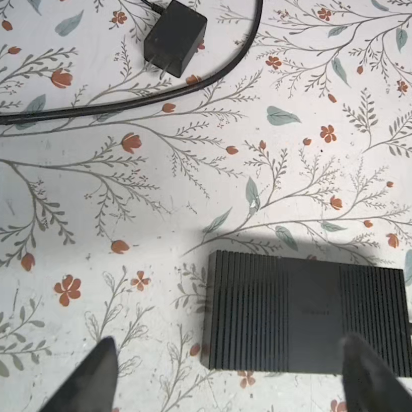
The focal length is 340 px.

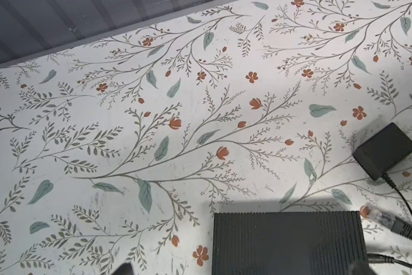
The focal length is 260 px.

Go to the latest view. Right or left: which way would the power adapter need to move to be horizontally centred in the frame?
left
